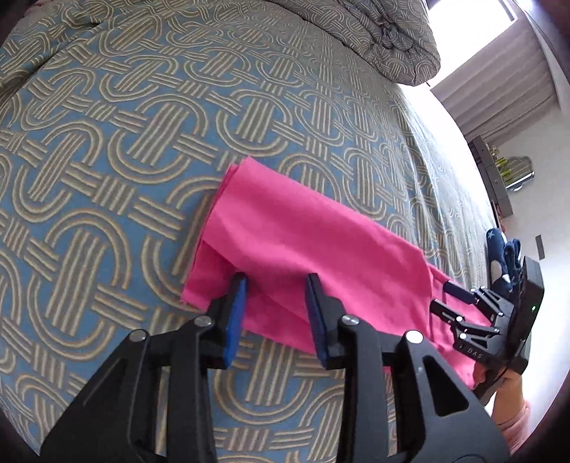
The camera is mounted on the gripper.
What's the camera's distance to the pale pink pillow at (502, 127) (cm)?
This image doesn't seem to have a pale pink pillow in it.

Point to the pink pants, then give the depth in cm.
(303, 249), 13.5 cm

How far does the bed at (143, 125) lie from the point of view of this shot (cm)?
12.9 cm

